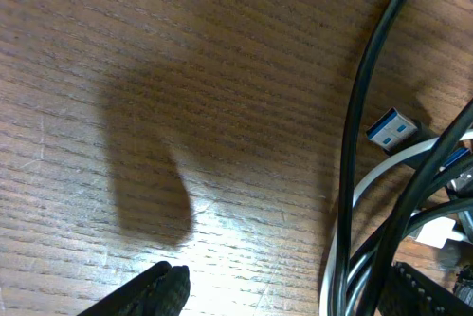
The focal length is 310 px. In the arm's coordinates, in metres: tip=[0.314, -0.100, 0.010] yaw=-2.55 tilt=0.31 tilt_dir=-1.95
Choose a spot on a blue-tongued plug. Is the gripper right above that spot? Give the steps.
Blue-tongued plug: at (392, 130)
Going straight down, the gripper lands at: (265, 246)
Error right in the image ≈ 0.046 m
Error up in the image ≈ 0.043 m
Image right, in the arm's axes = (cos(yaw), sin(yaw)) = (cos(-2.55), sin(-2.55)) = (-0.830, -0.558)
Image up, in the arm's axes = (-sin(yaw), cos(yaw)) = (0.558, -0.830)
Move = error right × image right + error up × image up = 0.046 × (-0.830, -0.558) + 0.043 × (0.558, -0.830) = (-0.014, -0.061) m
Target = tip + move = (0.314, -0.100) + (-0.014, -0.061) = (0.300, -0.161) m
Length of the move = √((-0.014)² + (-0.061)²) = 0.063 m
Lined up (within 0.02 m)? 0.063 ≥ 0.02, so no
